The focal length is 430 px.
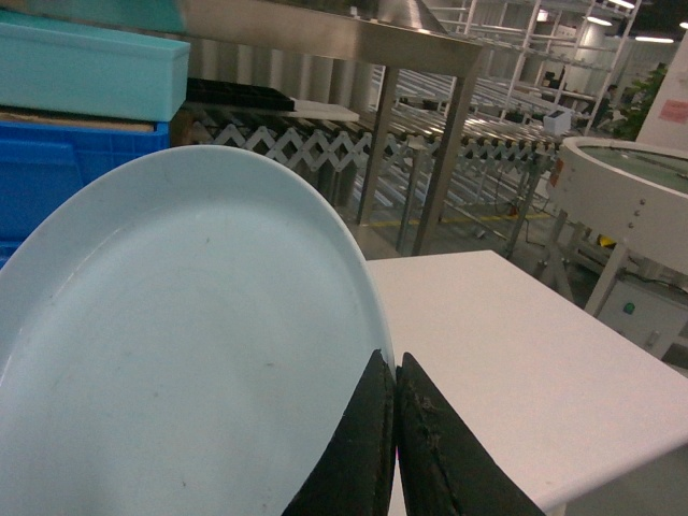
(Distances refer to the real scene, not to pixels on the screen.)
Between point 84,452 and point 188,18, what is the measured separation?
88.2 cm

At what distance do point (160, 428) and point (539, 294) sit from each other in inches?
30.87

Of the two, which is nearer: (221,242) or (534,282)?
(221,242)

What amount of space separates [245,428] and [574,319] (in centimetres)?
74.6

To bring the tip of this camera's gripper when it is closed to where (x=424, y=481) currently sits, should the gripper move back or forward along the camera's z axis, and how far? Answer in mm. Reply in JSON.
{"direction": "back", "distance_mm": 28}

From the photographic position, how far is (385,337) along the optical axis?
3.85 inches

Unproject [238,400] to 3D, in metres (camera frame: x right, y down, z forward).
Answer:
(-0.035, 0.041, 0.134)

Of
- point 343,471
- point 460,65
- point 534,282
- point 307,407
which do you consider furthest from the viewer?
point 460,65

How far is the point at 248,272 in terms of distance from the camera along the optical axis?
147 millimetres

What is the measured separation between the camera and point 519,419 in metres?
0.514

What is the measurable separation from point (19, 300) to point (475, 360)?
545 mm

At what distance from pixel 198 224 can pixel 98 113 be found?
57.4cm

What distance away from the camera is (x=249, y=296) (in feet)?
0.473

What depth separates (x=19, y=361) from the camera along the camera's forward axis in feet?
0.538

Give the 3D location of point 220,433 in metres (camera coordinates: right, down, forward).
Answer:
(-0.039, 0.051, 0.132)

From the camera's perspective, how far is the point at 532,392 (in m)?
0.559

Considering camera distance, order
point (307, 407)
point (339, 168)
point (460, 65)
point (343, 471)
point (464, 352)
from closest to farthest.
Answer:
point (343, 471)
point (307, 407)
point (464, 352)
point (460, 65)
point (339, 168)

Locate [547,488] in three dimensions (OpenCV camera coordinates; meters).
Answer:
(0.201, 0.223, 0.433)

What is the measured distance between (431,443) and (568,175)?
2072 millimetres

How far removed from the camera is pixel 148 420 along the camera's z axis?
0.145m

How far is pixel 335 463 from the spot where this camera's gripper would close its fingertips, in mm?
37

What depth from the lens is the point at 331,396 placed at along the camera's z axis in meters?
0.119

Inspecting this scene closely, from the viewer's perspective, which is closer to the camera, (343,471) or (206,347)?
(343,471)

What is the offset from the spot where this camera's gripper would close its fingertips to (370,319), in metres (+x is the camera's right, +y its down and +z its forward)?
(-0.004, -0.010, 0.009)

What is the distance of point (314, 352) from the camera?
127mm

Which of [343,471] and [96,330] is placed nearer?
[343,471]

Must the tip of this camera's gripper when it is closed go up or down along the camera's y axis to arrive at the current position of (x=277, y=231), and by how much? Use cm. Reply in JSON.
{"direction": "up", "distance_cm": 3.5}
